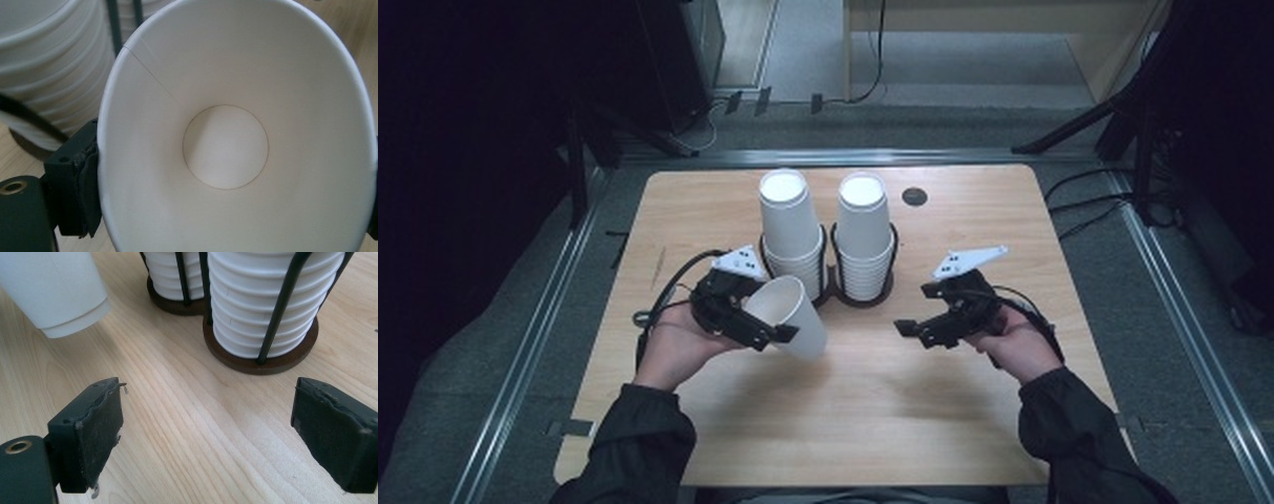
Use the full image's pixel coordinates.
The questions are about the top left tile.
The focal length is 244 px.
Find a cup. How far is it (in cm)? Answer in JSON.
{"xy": [235, 136], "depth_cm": 14.2}
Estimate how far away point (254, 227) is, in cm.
9.5
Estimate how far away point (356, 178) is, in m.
0.07
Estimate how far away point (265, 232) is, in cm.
9.1
